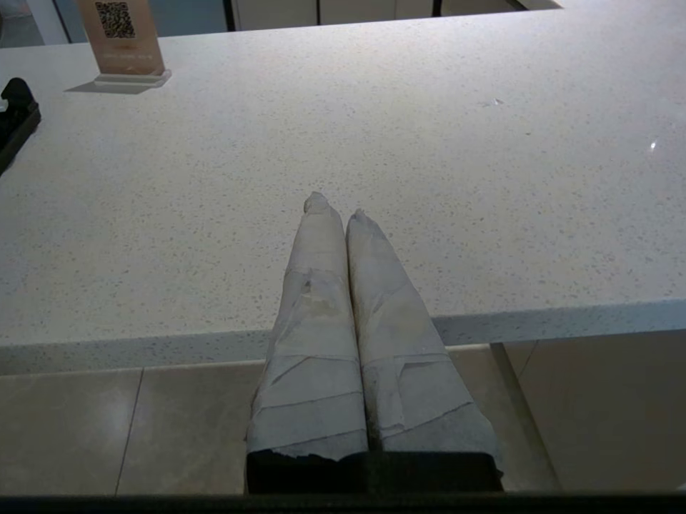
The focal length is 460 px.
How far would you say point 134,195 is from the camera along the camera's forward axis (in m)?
0.416

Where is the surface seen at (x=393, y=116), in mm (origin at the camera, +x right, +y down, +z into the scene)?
(53, -152, 506)

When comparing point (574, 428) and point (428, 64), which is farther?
point (574, 428)

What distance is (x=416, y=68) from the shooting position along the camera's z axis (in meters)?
0.592

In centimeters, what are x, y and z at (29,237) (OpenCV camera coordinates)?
(-27.4, -1.7, 37.9)

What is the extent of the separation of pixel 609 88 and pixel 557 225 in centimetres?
26.5

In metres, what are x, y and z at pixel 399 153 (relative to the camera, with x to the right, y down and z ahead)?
(0.053, -0.101, 0.456)

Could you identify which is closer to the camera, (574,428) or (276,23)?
(574,428)

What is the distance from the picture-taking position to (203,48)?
26.13 inches

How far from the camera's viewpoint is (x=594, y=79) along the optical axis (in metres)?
0.557

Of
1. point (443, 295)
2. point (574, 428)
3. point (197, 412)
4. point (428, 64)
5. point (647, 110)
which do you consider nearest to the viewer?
point (443, 295)

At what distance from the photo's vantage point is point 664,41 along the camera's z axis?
2.062 ft

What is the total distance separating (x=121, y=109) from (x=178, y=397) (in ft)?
2.802

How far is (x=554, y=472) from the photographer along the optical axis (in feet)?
3.515

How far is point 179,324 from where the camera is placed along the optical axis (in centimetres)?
31.2

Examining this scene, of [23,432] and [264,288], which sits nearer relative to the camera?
[264,288]

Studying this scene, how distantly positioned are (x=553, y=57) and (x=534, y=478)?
889mm

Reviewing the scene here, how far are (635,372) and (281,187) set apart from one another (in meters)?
0.683

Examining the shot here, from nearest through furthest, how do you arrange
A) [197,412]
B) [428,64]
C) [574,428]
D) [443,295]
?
[443,295], [428,64], [574,428], [197,412]

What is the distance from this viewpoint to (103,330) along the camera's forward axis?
1.014 ft

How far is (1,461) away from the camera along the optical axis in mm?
1046

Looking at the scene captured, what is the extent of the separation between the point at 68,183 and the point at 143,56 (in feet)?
0.785

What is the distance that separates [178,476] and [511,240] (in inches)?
39.08
